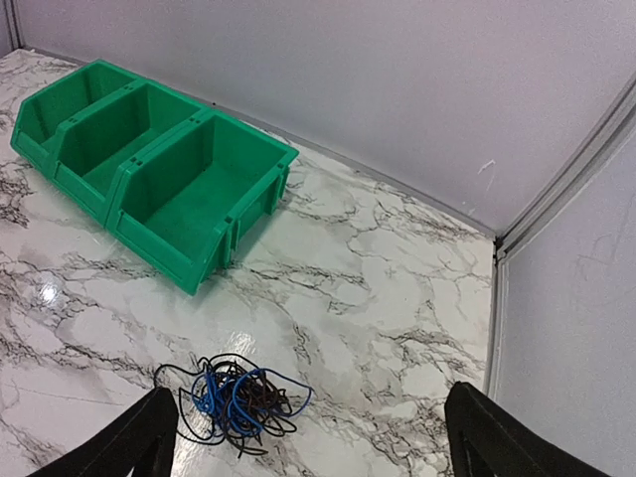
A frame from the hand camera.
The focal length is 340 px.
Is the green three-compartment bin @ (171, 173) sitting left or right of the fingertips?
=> To bring the tool in line with the green three-compartment bin, nudge it left.
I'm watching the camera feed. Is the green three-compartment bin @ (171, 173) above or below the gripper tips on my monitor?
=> In the photo, the green three-compartment bin @ (171, 173) is above the gripper tips.
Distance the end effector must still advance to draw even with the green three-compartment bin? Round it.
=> The axial distance from the jaws to the green three-compartment bin is 0.29 m.
